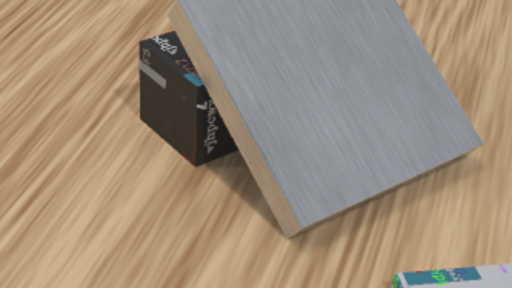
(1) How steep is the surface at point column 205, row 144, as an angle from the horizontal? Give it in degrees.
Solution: around 90°
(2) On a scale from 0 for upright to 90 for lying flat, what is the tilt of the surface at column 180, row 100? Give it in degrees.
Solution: around 0°
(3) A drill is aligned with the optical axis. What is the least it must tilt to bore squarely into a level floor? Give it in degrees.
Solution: around 55°
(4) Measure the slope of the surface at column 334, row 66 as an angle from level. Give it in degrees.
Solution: around 35°
